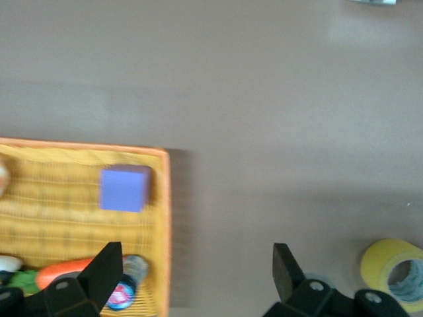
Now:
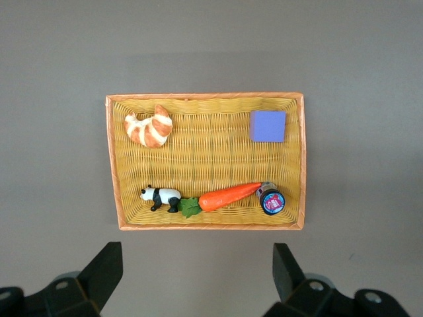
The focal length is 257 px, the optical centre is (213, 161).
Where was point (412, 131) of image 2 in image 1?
[323, 202]
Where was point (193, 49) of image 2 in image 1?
[46, 78]
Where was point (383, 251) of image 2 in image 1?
out of view
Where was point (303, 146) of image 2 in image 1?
[165, 220]
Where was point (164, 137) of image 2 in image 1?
out of view
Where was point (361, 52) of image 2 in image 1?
[262, 99]
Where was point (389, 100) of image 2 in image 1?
[296, 162]
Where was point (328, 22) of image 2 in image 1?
[221, 59]
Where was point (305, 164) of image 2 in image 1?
[168, 243]
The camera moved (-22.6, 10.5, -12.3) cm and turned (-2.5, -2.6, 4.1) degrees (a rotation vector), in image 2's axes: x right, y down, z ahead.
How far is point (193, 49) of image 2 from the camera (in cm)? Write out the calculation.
Same point in image 1: (46, 78)
Lens distortion: small
Corrected for the turn = (46, 78) rotated by (2.5, 2.6, -4.1) degrees = (54, 80)
Shift in x = 54 - 193 = -139 px
Pixels from centre = 54 - 213 = -159 px
Depth = (focal length * move right - pixels from centre * move ahead) / shift = (257 * (-22.6) - (-159) * (-12.3)) / (-139) = (-5808.2 - 1955.7) / (-139) = -7763.9 / (-139) = 55.9 cm
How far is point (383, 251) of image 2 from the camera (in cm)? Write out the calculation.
Same point in image 1: out of view, so can't triangulate
Estimated depth: about 60.8 cm
